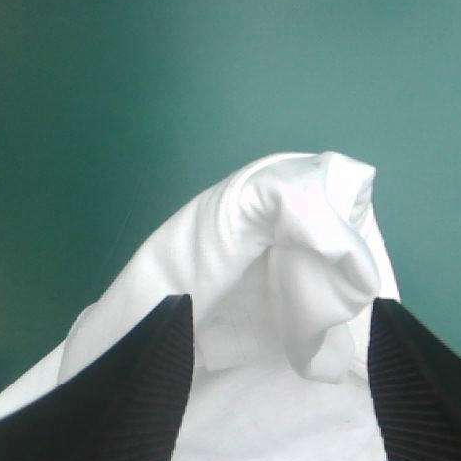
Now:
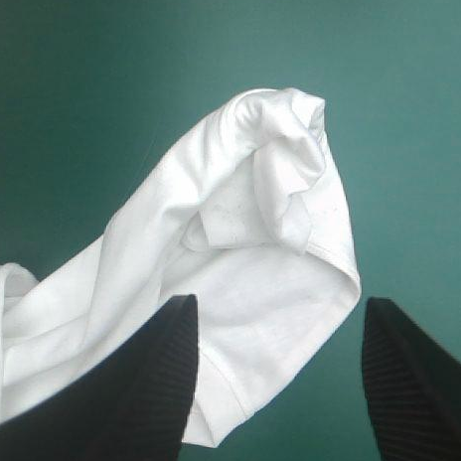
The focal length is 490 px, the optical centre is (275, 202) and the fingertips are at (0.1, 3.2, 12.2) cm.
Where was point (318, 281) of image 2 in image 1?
[361, 401]
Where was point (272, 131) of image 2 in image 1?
[298, 240]
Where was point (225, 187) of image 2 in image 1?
[227, 294]
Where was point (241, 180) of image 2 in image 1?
[252, 283]
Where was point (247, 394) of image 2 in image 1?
out of view
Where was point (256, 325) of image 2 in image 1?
[275, 458]
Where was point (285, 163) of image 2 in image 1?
[318, 279]
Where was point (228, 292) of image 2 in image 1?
[235, 420]
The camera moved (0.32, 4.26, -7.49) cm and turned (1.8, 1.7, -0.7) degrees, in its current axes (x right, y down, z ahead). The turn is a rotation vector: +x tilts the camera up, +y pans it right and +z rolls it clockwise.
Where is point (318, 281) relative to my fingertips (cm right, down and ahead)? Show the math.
Match in image 1: (361, 401)
Lens distortion: small
With the camera's turn undone = (361, 401) rotated by (-1.8, -1.7, 0.7) degrees = (345, 419)
Parallax in y = 419 - 281 = 138 px
Pixels from centre = 419 - 202 = 217 px
Depth = (focal length * move down - pixels from centre * move ahead) / parallax = (490 * 4.26 - 217 * (-7.49)) / 138 = (2087.4 - (-1625.33)) / 138 = 3712.73 / 138 = 26.9 cm
Right of the camera = (x - centre x) * depth / focal length = (318 - 275) * 26.9 / 490 = 2.4 cm
Down from the camera = (y - centre y) * depth / focal length = (281 - 202) * 26.9 / 490 = 4.3 cm
From the fingertips = (right, down, depth) - fingertips = (2.4, 4.3, 26.9) - (0.1, 3.2, 12.2) = (2.3, 1.1, 14.7) cm
Would the fingertips close on that exact spot? no
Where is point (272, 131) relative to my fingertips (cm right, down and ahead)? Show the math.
Match in image 1: (298, 240)
Lens distortion: small
With the camera's turn undone = (298, 240) rotated by (-1.8, -1.7, 0.7) degrees = (283, 256)
Parallax in y = 256 - 131 = 125 px
Pixels from centre = 256 - 202 = 54 px
Depth = (focal length * move down - pixels from centre * move ahead) / parallax = (490 * 4.26 - 54 * (-7.49)) / 125 = (2087.4 - (-404.46)) / 125 = 2491.86 / 125 = 19.9 cm
Right of the camera = (x - centre x) * depth / focal length = (272 - 275) * 19.9 / 490 = -0.1 cm
Down from the camera = (y - centre y) * depth / focal length = (131 - 202) * 19.9 / 490 = -2.9 cm
From the fingertips = (right, down, depth) - fingertips = (-0.1, -2.9, 19.9) - (0.1, 3.2, 12.2) = (-0.2, -6.1, 7.7) cm
Would the fingertips close on that exact spot? no
